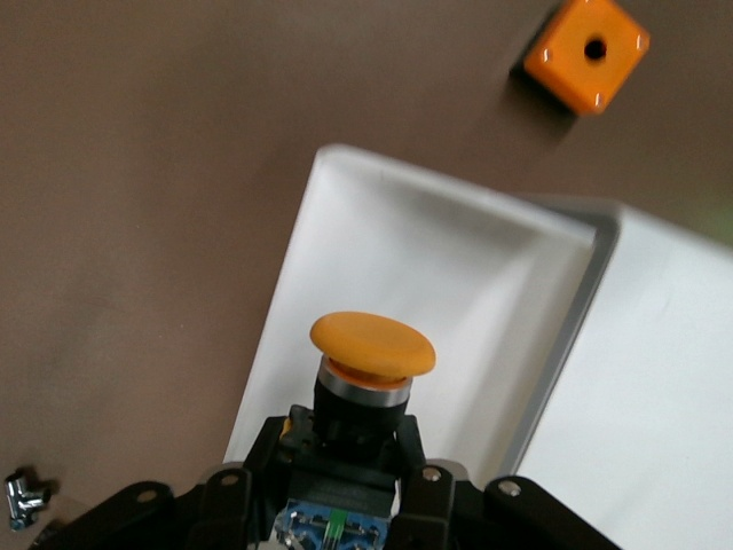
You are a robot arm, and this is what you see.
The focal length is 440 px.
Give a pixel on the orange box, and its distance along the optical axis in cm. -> column 589, row 53, 38.1 cm
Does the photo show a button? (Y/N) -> Y
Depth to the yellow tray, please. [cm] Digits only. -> not in frame
